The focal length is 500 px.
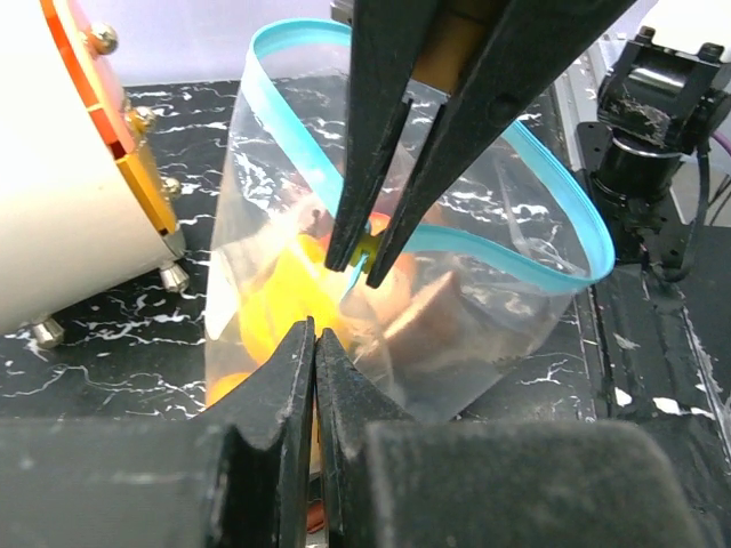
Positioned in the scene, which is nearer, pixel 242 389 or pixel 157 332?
pixel 242 389

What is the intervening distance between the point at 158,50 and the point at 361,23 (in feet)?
2.472

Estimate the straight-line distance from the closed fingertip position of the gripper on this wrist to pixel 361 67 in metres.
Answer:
0.078

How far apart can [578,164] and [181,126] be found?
1.608ft

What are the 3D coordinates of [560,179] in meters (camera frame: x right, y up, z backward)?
(0.103, 0.050, -0.271)

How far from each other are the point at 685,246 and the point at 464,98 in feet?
1.334

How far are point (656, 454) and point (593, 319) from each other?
42.5cm

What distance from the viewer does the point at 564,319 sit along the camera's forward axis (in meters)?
0.422

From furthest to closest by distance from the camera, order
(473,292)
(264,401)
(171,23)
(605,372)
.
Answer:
(171,23) → (605,372) → (473,292) → (264,401)

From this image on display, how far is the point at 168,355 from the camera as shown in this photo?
1.392ft

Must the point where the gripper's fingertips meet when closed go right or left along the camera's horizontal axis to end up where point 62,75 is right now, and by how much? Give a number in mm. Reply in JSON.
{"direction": "left", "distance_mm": 176}

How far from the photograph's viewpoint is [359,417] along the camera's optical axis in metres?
0.083

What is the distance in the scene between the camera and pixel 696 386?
379 millimetres

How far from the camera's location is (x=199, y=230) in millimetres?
521

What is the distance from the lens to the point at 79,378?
41.6cm

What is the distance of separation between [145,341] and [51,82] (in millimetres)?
232

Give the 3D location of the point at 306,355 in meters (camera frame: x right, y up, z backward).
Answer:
(-0.015, -0.020, -0.120)

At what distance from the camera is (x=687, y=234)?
46.0 cm

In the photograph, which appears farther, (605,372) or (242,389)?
(605,372)

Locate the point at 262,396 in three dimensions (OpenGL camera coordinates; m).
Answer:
(-0.019, -0.023, -0.091)

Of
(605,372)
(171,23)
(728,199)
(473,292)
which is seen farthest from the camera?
(171,23)

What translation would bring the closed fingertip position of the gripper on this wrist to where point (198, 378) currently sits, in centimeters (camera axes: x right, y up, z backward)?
(-12.7, -6.9, -26.0)

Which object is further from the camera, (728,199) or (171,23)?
(171,23)

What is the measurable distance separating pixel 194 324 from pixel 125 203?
0.471ft

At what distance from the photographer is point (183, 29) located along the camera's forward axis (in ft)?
2.322

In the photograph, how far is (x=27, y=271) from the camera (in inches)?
13.41

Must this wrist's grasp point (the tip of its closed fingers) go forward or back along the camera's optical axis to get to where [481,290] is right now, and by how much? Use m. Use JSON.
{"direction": "forward", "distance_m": 0.074}
